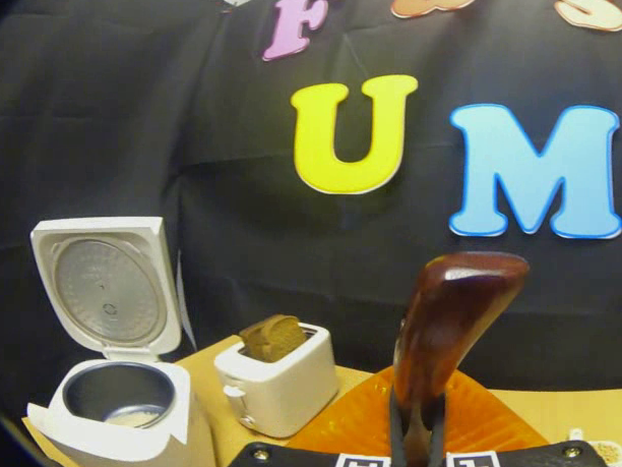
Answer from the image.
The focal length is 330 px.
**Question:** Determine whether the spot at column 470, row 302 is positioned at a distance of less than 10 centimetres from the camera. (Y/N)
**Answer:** Y

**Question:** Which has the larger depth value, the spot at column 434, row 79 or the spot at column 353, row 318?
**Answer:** the spot at column 353, row 318

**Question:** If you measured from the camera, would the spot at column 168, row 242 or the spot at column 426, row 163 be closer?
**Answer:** the spot at column 426, row 163

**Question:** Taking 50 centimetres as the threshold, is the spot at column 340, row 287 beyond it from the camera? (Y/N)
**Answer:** Y

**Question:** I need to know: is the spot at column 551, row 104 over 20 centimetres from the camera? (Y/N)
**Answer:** Y

